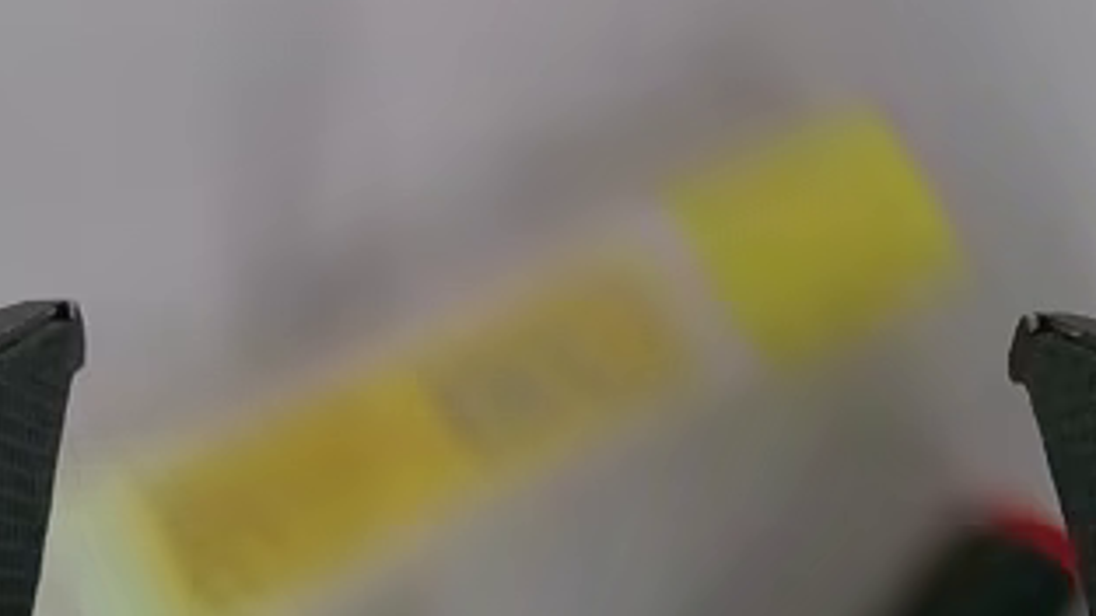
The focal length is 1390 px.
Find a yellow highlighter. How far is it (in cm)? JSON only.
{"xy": [793, 243], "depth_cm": 16.6}
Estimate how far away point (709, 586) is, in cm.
15.8
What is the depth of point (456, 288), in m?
0.16
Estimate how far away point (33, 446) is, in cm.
9.2
